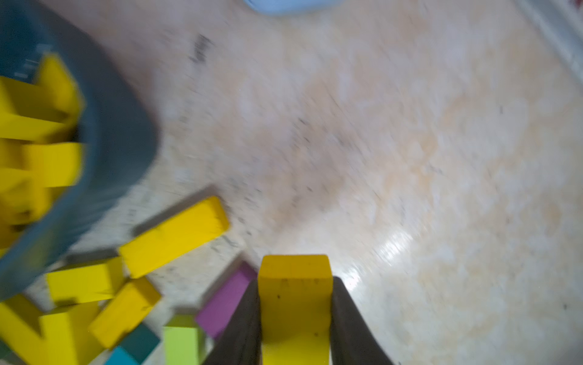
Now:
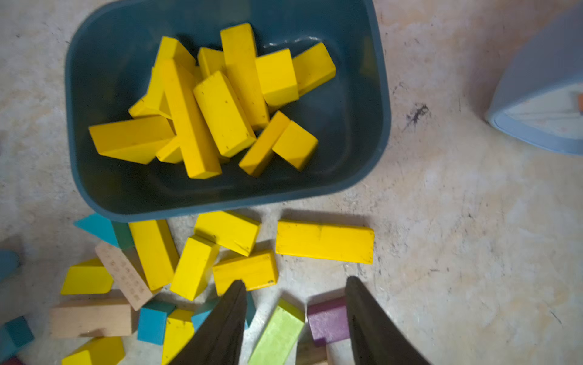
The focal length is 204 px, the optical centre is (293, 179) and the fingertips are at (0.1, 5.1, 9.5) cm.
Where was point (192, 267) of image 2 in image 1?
[59, 342]
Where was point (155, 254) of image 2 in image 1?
[30, 348]
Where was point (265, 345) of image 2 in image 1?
out of view
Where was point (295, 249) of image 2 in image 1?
[150, 263]
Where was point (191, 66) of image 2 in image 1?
out of view
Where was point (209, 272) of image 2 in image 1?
[86, 335]
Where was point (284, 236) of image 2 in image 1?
[131, 258]
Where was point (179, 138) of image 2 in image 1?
out of view
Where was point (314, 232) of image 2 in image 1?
[156, 236]
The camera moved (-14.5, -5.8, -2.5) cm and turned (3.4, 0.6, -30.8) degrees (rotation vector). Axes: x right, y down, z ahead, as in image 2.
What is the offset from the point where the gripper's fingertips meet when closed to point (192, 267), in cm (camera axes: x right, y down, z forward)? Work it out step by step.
In image 1: (59, 342)
Lens distortion: small
With the camera's turn undone = (59, 342) rotated by (-3.4, -0.6, 30.8) degrees = (-9, 211)
Parallax in x = -9 - 192 = -201 px
Pixels from centre = -9 - 293 = -302 px
Depth = (focal length · move right - pixels from centre · move ahead) / parallax = (204 · (-14.5) - (-302) · (-2.5)) / (-201) = (-2958 - 755) / (-201) = -3713 / (-201) = 18.5 cm
Right of the camera ≈ -9.2 cm
Down from the camera ≈ 7.4 cm
From the fingertips = (right, down, depth) - fingertips = (-9.2, 7.4, 18.5) - (0.1, 5.1, 9.5) = (-9.3, 2.3, 9.0) cm
If I closed now, would that point be between the fingertips? no
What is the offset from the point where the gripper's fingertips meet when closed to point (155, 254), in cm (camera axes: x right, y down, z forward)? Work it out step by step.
In image 1: (30, 348)
Lens distortion: small
With the camera's turn undone = (30, 348) rotated by (-3.4, -0.6, 30.8) degrees = (-39, 201)
Parallax in x = -39 - 155 = -194 px
Pixels from centre = -39 - 293 = -332 px
Depth = (focal length · move right - pixels from centre · move ahead) / parallax = (204 · (-14.5) - (-332) · (-2.5)) / (-194) = (-2958 - 830) / (-194) = -3788 / (-194) = 19.5 cm
Right of the camera ≈ -13.2 cm
Down from the camera ≈ 6.7 cm
From the fingertips = (right, down, depth) - fingertips = (-13.2, 6.7, 19.5) - (0.1, 5.1, 9.5) = (-13.3, 1.6, 10.0) cm
If I closed now, would that point be between the fingertips? no
